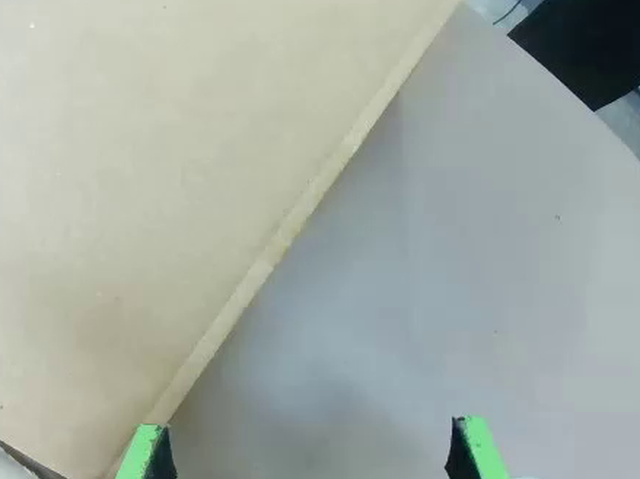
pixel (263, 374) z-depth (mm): 254
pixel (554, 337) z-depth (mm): 291
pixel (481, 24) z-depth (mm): 335
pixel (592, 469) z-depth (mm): 277
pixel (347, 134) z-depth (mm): 179
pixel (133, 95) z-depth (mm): 139
